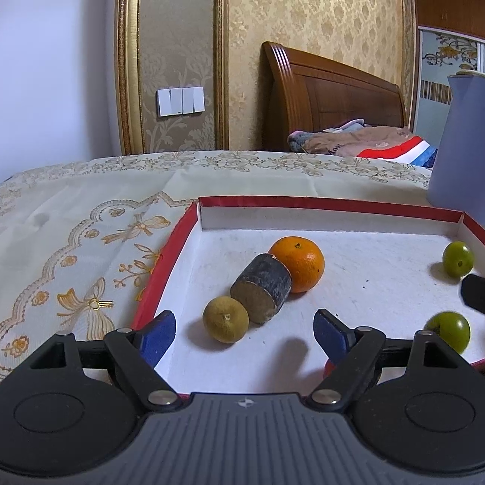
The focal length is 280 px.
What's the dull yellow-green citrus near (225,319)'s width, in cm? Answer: Just about 2.8 centimeters.
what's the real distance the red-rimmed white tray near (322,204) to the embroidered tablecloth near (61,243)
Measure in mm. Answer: approx 277 millimeters
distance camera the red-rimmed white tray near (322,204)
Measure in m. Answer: The depth is 0.264 meters.
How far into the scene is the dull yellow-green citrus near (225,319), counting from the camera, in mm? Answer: Looks like 154 millimeters.
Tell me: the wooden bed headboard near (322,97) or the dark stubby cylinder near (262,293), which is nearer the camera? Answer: Looks like the dark stubby cylinder.
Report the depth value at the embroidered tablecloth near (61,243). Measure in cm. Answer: Looks like 25.6 centimeters.
